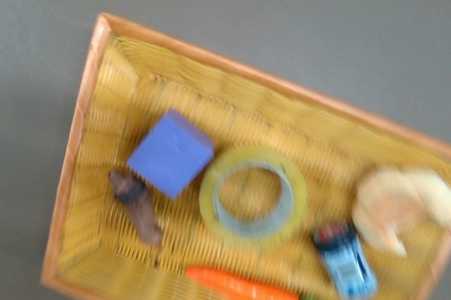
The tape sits 36.0cm from the camera.
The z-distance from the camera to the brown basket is 34.4cm.
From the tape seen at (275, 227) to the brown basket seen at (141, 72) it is 21.6cm.
